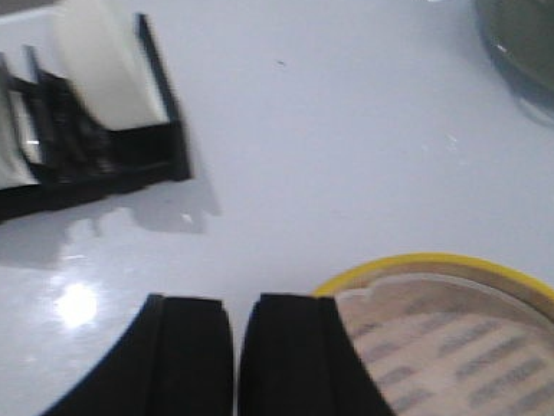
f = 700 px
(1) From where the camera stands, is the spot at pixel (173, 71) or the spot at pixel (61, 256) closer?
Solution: The spot at pixel (61, 256) is closer.
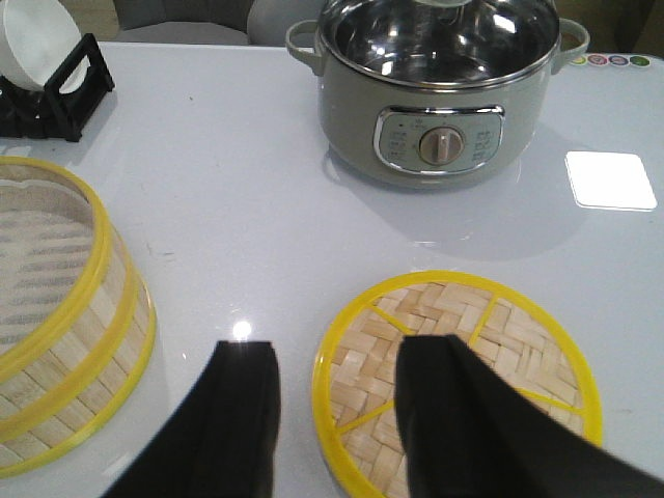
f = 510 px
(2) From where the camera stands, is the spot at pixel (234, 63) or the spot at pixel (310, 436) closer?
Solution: The spot at pixel (310, 436) is closer.
